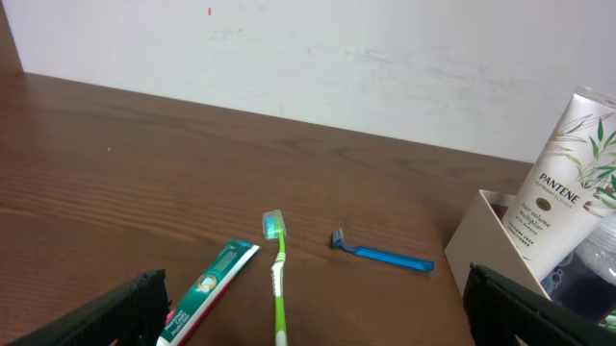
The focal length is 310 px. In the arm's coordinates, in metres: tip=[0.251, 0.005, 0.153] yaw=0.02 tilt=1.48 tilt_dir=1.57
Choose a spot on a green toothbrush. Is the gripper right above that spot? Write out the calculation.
Green toothbrush: at (274, 231)
Where the gripper would land: below the picture
Error right in the picture: about -0.007 m
Error up in the picture: about 0.186 m
Picture right, in the arm's axes = (cos(yaw), sin(yaw)) = (cos(0.02), sin(0.02)) = (1.000, 0.020)
Picture up, in the arm's axes = (-sin(yaw), cos(yaw)) = (-0.020, 1.000)
Move = error right * picture right + error up * picture up = -0.007 * (1.000, 0.020) + 0.186 * (-0.020, 1.000) = (-0.011, 0.186) m
Goal = tip + move = (0.251, 0.005) + (-0.011, 0.186) = (0.240, 0.191) m
Distance to move = sqrt((-0.011)^2 + 0.186^2) = 0.186 m
Lined up (within 0.02 m)? 0.186 >= 0.02, so no
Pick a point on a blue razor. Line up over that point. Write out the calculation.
Blue razor: at (409, 262)
Where the gripper would land: below the picture
Error right in the picture: about 0.139 m
Error up in the picture: about 0.170 m
Picture right, in the arm's axes = (cos(yaw), sin(yaw)) = (cos(0.02), sin(0.02)) = (1.000, 0.020)
Picture up, in the arm's axes = (-sin(yaw), cos(yaw)) = (-0.020, 1.000)
Move = error right * picture right + error up * picture up = 0.139 * (1.000, 0.020) + 0.170 * (-0.020, 1.000) = (0.136, 0.173) m
Goal = tip + move = (0.251, 0.005) + (0.136, 0.173) = (0.387, 0.178) m
Distance to move = sqrt(0.136^2 + 0.173^2) = 0.220 m
Lined up before the move (within 0.02 m)? 0.220 >= 0.02, so no
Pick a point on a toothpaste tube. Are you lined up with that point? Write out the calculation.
Toothpaste tube: at (185, 317)
Where the gripper would land: below the picture
Error right in the picture: about -0.064 m
Error up in the picture: about 0.075 m
Picture right, in the arm's axes = (cos(yaw), sin(yaw)) = (cos(0.02), sin(0.02)) = (1.000, 0.020)
Picture up, in the arm's axes = (-sin(yaw), cos(yaw)) = (-0.020, 1.000)
Move = error right * picture right + error up * picture up = -0.064 * (1.000, 0.020) + 0.075 * (-0.020, 1.000) = (-0.066, 0.074) m
Goal = tip + move = (0.251, 0.005) + (-0.066, 0.074) = (0.185, 0.079) m
Distance to move = sqrt((-0.066)^2 + 0.074^2) = 0.099 m
Lined up (within 0.02 m)? 0.099 >= 0.02, so no
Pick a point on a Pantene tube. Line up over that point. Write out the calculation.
Pantene tube: at (565, 198)
Where the gripper would land: below the picture
Error right in the picture: about 0.195 m
Error up in the picture: about 0.121 m
Picture right, in the arm's axes = (cos(yaw), sin(yaw)) = (cos(0.02), sin(0.02)) = (1.000, 0.020)
Picture up, in the arm's axes = (-sin(yaw), cos(yaw)) = (-0.020, 1.000)
Move = error right * picture right + error up * picture up = 0.195 * (1.000, 0.020) + 0.121 * (-0.020, 1.000) = (0.193, 0.125) m
Goal = tip + move = (0.251, 0.005) + (0.193, 0.125) = (0.444, 0.130) m
Distance to move = sqrt(0.193^2 + 0.125^2) = 0.230 m
Lined up before the move (within 0.02 m)? 0.230 >= 0.02, so no
